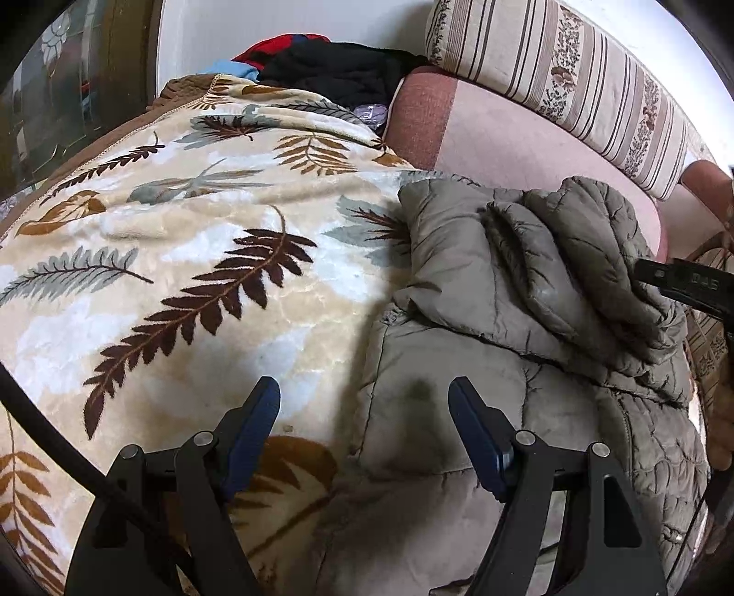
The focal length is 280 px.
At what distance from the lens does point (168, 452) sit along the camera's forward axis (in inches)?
2.51

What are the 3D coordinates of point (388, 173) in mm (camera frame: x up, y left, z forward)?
(170, -29, 329)

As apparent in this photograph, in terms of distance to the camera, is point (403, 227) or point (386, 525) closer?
point (386, 525)

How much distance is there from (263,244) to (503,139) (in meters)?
0.453

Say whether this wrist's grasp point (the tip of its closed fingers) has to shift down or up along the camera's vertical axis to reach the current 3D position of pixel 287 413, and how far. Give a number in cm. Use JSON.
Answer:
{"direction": "down", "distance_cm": 2.5}

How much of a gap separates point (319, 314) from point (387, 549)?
0.487 feet

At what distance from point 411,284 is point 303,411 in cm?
10.2

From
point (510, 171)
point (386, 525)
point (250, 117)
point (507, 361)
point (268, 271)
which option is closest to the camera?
point (386, 525)

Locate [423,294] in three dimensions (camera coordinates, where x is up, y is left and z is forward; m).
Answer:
(0.008, -0.035, 0.170)

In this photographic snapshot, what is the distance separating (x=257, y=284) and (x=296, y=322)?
0.134 feet

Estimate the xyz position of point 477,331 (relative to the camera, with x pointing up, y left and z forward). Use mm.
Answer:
(-15, -68, 165)

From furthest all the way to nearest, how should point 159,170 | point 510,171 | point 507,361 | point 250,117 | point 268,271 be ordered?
point 510,171, point 250,117, point 159,170, point 268,271, point 507,361

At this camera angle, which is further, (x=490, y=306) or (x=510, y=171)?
(x=510, y=171)

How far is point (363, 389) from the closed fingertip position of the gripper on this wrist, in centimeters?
1.8

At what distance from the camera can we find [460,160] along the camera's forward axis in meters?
0.434

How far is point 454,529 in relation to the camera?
9.4cm

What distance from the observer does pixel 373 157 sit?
0.396m

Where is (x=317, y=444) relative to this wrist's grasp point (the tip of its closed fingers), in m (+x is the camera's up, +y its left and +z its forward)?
(-0.041, 0.026, 0.010)

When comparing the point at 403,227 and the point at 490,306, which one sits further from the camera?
the point at 403,227

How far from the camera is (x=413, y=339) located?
163 mm

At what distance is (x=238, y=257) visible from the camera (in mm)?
197

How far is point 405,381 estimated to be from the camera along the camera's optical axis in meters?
0.143

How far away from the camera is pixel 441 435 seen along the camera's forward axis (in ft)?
0.405

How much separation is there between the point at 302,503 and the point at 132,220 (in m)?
0.269

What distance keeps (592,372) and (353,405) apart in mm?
196

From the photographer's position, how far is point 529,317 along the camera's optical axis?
0.168 m

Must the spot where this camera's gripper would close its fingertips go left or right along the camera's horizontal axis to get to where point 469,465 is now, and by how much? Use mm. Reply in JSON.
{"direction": "right", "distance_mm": 51}
